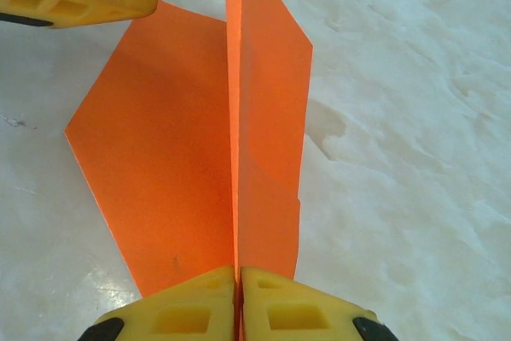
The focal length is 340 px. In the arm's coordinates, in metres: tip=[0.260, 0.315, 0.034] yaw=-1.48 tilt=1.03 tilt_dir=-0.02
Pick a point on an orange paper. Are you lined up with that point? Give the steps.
Orange paper: pixel (185, 132)
Where the gripper would land if lowered straight down: (226, 300)
Error right in the picture ~ -0.019 m
Error up in the picture ~ 0.068 m
Picture right, in the arm's axes = (cos(yaw), sin(yaw)) = (cos(-1.48), sin(-1.48)) = (0.091, -0.996)
Picture up, in the arm's axes = (-sin(yaw), cos(yaw)) = (0.996, 0.091)
Move = error right * picture right + error up * picture up = -0.019 * (0.091, -0.996) + 0.068 * (0.996, 0.091) = (0.066, 0.025) m
Target = tip + move = (0.260, 0.315) + (0.066, 0.025) = (0.326, 0.340) m
Distance to move = sqrt(0.066**2 + 0.025**2) = 0.071 m
Lined up (within 0.02 m)? 0.071 >= 0.02, so no
